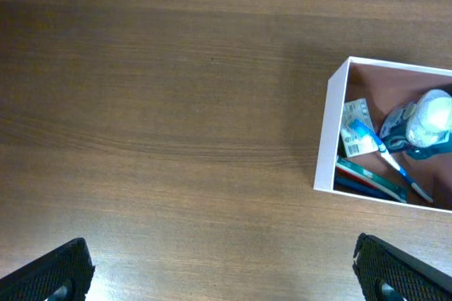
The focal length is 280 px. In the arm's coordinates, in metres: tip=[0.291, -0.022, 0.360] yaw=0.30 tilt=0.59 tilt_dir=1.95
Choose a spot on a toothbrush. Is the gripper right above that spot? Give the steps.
Toothbrush: at (357, 126)
Where the gripper would land: (238, 203)
Gap right in the picture ≈ 0.182 m
Gap up in the picture ≈ 0.118 m
Picture right, in the arm's axes = (cos(yaw), sin(yaw)) = (cos(0.30), sin(0.30)) = (0.955, 0.296)
Picture up, in the arm's axes = (-sin(yaw), cos(yaw)) = (-0.296, 0.955)
Move = gap right × picture right + gap up × picture up = 0.182 × (0.955, 0.296) + 0.118 × (-0.296, 0.955) = (0.139, 0.167) m
Target = tip + move = (0.291, -0.022) + (0.139, 0.167) = (0.430, 0.145) m
Length of the move = √(0.139² + 0.167²) = 0.217 m
Lined up (within 0.02 m)? 0.217 ≥ 0.02, so no
